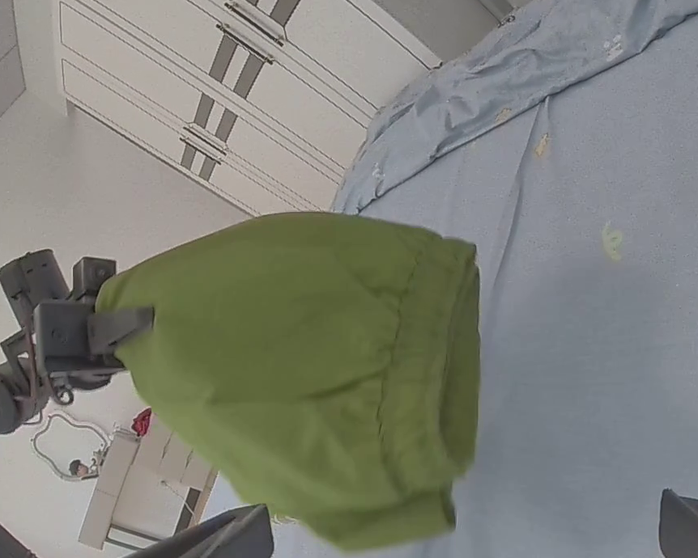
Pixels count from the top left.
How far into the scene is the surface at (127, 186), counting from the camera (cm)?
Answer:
265.6 cm.
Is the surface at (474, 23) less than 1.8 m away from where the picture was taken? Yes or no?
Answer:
Yes.
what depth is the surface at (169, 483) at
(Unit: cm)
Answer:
295.6 cm.
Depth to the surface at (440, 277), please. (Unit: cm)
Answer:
25.8 cm.
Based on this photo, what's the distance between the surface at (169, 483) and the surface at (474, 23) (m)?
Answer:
3.433 m.
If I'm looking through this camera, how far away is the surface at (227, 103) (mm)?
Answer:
1766 mm.
